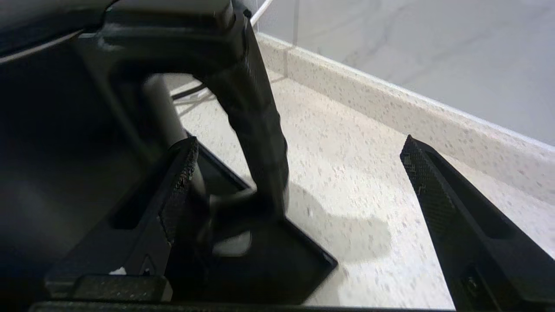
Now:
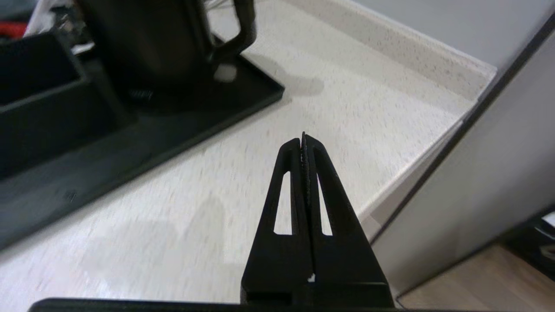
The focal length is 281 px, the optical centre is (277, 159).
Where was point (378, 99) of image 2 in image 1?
hidden
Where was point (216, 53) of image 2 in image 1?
[219, 219]
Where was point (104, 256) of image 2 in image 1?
out of view
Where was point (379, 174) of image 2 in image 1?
out of view
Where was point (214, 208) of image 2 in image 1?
out of view
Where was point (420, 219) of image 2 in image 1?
out of view
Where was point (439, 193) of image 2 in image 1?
out of view
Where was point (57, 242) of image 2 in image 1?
out of view
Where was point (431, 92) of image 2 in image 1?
out of view
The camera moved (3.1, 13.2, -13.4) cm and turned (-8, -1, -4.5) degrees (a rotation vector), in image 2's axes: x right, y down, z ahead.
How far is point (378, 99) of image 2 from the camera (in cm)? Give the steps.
In image 1: hidden, so can't triangulate
Depth by eye ≈ 35.2 cm
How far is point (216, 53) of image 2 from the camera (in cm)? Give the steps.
In image 1: (219, 219)
Lens distortion: small
Without the rotation = (219, 219) rotated by (8, 1, 4.5) degrees = (222, 174)
Disparity in y = 174 - 53 = 121 px
Pixels from centre = 174 - 159 = 15 px
Depth = (focal length × move down - pixels from centre × move ahead) / disparity = (281 × 13.2 - 15 × (-13.4)) / 121 = (3709.2 - (-201)) / 121 = 3910.2 / 121 = 32.3 cm
